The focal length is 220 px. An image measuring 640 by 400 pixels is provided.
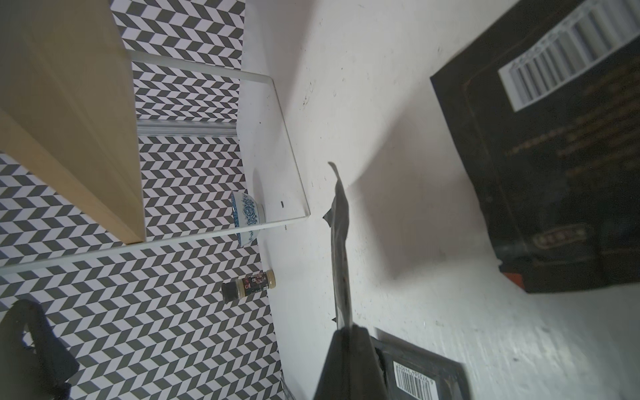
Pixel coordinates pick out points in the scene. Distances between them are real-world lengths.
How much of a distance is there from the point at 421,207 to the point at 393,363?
10.9cm

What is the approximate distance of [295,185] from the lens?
27.7cm

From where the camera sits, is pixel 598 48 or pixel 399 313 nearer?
pixel 598 48

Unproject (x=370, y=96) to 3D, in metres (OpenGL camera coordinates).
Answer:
(0.023, 0.066, -0.142)

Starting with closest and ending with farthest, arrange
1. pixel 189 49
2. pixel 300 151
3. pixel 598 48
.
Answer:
pixel 598 48
pixel 300 151
pixel 189 49

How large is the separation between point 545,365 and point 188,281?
2.265ft

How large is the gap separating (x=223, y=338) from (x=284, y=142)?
1.788 ft

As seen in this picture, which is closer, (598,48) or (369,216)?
(598,48)

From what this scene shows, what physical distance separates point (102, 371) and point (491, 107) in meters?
0.789

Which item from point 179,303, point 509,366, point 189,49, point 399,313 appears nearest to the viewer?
point 509,366

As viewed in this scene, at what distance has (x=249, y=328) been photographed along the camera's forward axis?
61.1cm

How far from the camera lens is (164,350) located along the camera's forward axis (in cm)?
53.3

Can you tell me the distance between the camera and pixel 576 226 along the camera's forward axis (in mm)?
69

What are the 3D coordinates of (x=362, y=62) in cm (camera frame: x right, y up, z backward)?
(1.9, 8.8, -14.4)

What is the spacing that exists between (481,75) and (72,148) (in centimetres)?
19.0

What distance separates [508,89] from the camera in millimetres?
80

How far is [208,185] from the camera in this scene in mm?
651

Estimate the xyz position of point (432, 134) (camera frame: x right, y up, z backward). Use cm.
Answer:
(4.8, 3.4, -10.9)

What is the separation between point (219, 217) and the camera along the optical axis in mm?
648

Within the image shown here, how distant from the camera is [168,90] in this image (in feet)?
1.834

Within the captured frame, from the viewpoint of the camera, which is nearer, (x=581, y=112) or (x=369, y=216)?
(x=581, y=112)

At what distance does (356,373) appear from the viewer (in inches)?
2.68

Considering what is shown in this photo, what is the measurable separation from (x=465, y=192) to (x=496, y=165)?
0.057 feet
